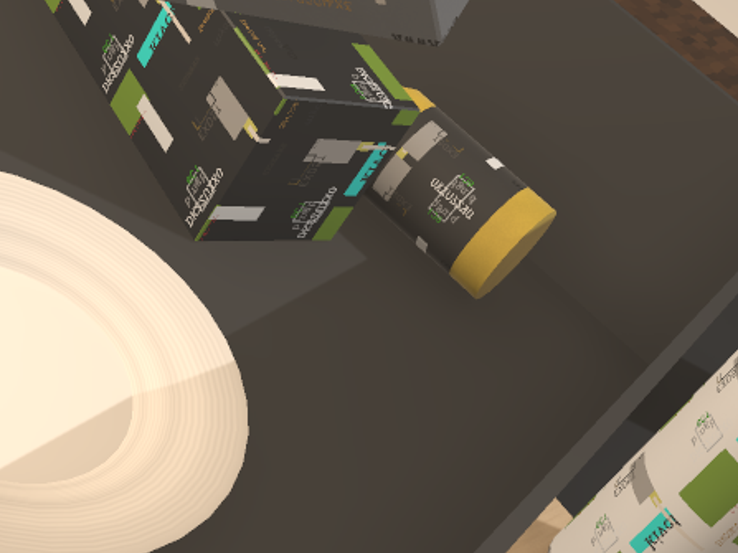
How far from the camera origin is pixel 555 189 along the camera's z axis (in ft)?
2.023

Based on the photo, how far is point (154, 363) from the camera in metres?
0.428

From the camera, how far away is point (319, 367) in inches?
19.15

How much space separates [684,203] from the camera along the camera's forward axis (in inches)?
23.22

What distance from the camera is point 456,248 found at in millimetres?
556

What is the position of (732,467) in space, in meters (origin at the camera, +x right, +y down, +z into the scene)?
(0.109, 0.058, 0.413)

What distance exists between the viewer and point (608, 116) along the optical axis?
1.952ft

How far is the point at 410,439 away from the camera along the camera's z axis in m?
0.484

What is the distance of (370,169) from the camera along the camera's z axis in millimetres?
527

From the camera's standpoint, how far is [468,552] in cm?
45.7
